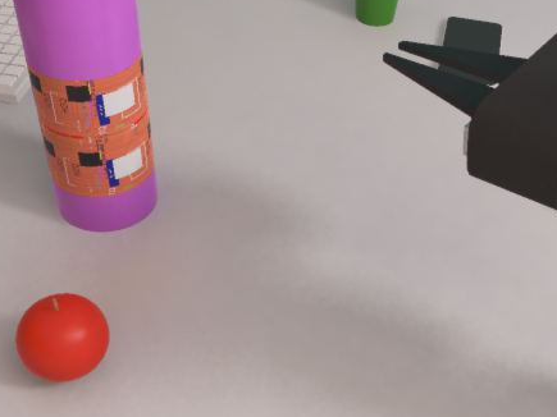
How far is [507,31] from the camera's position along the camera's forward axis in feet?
3.404

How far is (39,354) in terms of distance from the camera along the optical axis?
60.2 centimetres

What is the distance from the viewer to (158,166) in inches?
32.57

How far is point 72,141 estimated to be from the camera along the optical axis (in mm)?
695

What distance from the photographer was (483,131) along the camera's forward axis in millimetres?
483

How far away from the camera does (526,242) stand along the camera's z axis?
754 millimetres

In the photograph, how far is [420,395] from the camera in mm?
628

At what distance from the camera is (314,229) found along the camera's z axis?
764mm
